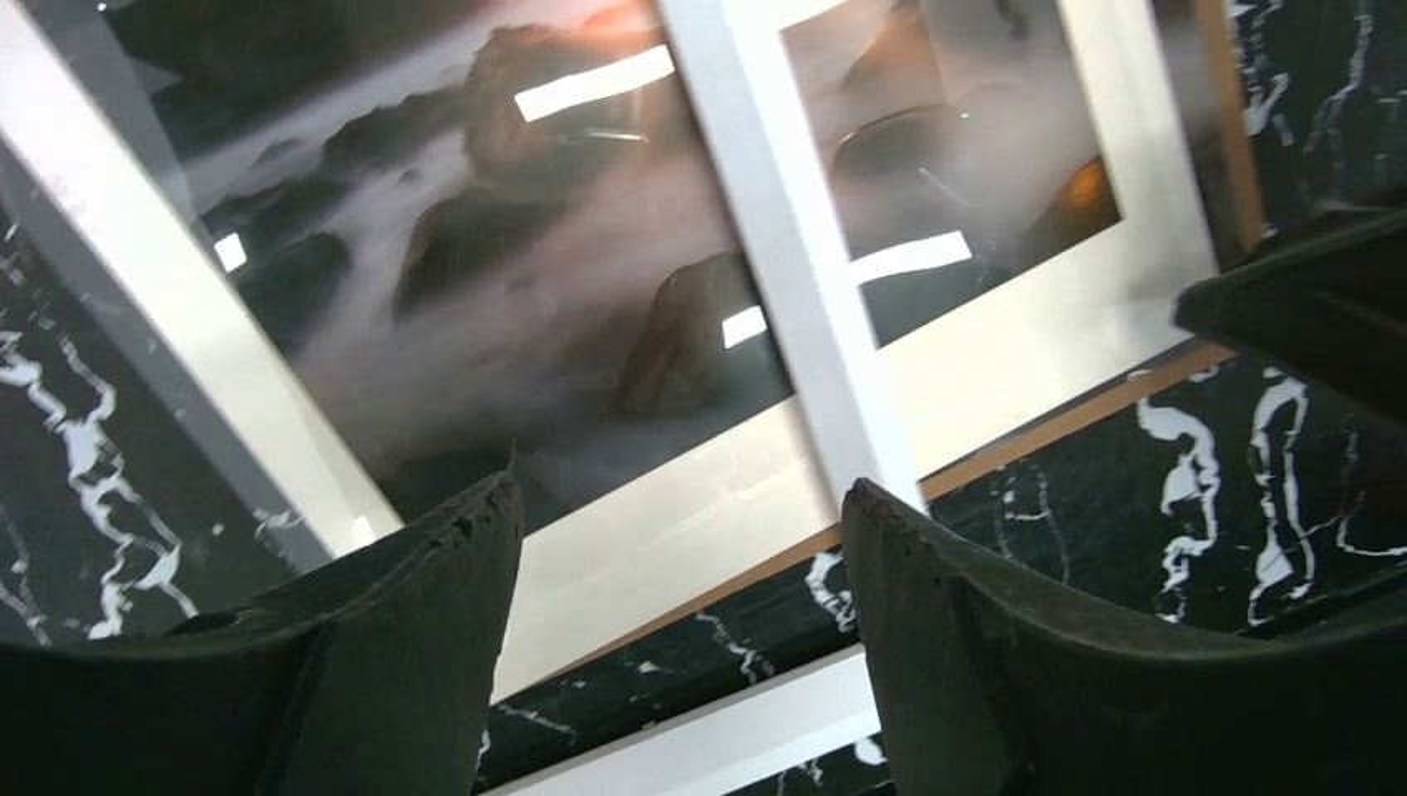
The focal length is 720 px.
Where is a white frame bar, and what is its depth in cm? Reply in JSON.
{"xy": [55, 131], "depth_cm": 19.0}
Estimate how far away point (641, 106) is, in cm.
20.5
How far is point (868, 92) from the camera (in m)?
0.21
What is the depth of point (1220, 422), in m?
0.26
